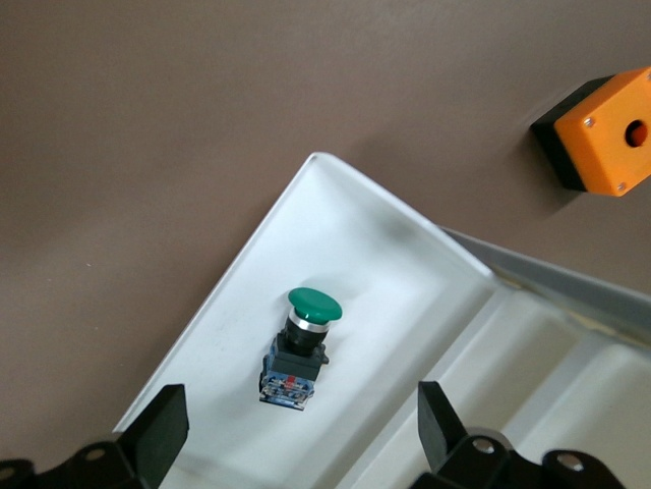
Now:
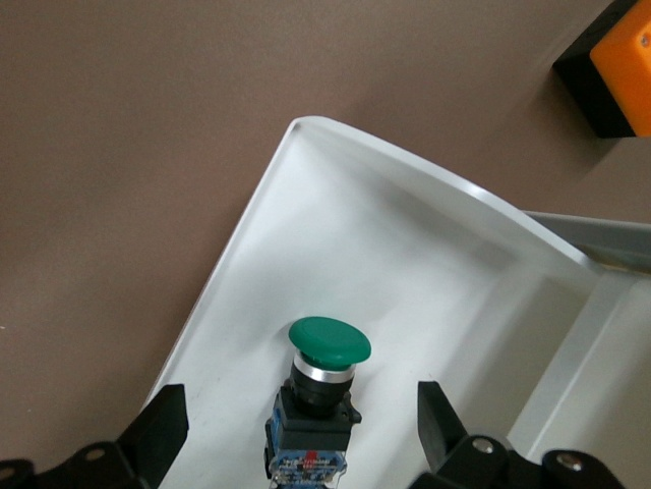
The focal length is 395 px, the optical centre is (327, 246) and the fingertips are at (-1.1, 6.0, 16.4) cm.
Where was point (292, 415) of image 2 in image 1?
[282, 349]
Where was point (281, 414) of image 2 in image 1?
[275, 349]
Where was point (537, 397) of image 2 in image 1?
[444, 360]
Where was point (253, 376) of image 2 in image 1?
[260, 322]
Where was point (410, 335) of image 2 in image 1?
[375, 314]
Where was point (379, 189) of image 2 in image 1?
[368, 211]
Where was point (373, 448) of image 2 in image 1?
[334, 386]
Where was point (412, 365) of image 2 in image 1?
[374, 335]
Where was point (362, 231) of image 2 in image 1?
[352, 236]
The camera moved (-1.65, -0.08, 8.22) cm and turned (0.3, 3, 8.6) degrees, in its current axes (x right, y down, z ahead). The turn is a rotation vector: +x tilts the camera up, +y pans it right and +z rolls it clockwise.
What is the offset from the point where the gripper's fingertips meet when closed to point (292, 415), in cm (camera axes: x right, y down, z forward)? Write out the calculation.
Same point in image 1: (282, 349)
Lens distortion: small
With the camera's turn undone = (282, 349) rotated by (-0.3, -3, -8.6) degrees = (277, 359)
Shift in y = 359 − 415 = -56 px
Pixels from centre = 359 − 246 = 113 px
Depth = (focal length × move down − pixels from centre × move ahead) ÷ shift = (395 × (-0.08) − 113 × 8.22) ÷ (-56) = (-31.6 − 928.86) ÷ (-56) = -960.46 ÷ (-56) = 17.2 cm
Right of the camera = (x − centre x) × depth ÷ focal length = (292 − 327) × 17.2 ÷ 395 = -1.5 cm
Down from the camera = (y − centre y) × depth ÷ focal length = (415 − 246) × 17.2 ÷ 395 = 7.4 cm
From the fingertips = (right, down, depth) − fingertips = (-1.5, 7.4, 17.2) − (-1.1, 6.0, 16.4) = (-0.4, 1.4, 0.8) cm
Would the fingertips close on that exact spot? maybe
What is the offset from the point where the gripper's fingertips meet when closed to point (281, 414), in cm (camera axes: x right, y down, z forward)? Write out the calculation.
Same point in image 1: (275, 349)
Lens distortion: small
With the camera's turn undone = (275, 349) rotated by (-0.3, -3, -8.6) degrees = (270, 360)
Shift in y = 360 − 414 = -54 px
Pixels from centre = 360 − 246 = 114 px
Depth = (focal length × move down − pixels from centre × move ahead) ÷ shift = (395 × (-0.08) − 114 × 8.22) ÷ (-54) = (-31.6 − 937.08) ÷ (-54) = -968.68 ÷ (-54) = 17.9 cm
Right of the camera = (x − centre x) × depth ÷ focal length = (281 − 327) × 17.9 ÷ 395 = -2.1 cm
Down from the camera = (y − centre y) × depth ÷ focal length = (414 − 246) × 17.9 ÷ 395 = 7.6 cm
From the fingertips = (right, down, depth) − fingertips = (-2.1, 7.6, 17.9) − (-1.1, 6.0, 16.4) = (-1.0, 1.6, 1.5) cm
Would the fingertips close on that exact spot? no
